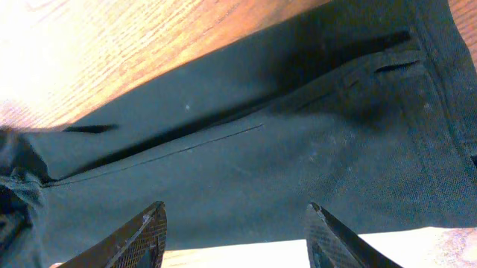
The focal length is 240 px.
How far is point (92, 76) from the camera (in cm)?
28.9
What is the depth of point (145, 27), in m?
0.256
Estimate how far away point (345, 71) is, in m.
0.174
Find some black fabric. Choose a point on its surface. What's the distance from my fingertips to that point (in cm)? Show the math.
Where the fingertips would meet: pixel (235, 221), depth ≈ 9.5 cm
Black fabric: pixel (318, 115), depth ≈ 19.0 cm
Forward = object depth - fingertip depth = 19.0 - 9.5 = 9.5 cm
Right of the fingertips ≈ 6.5 cm
Down from the fingertips ≈ -4.9 cm
Total distance = √(forward² + right² + down²) = √(9.5² + 6.5² + (-4.9)²) = 12.5 cm
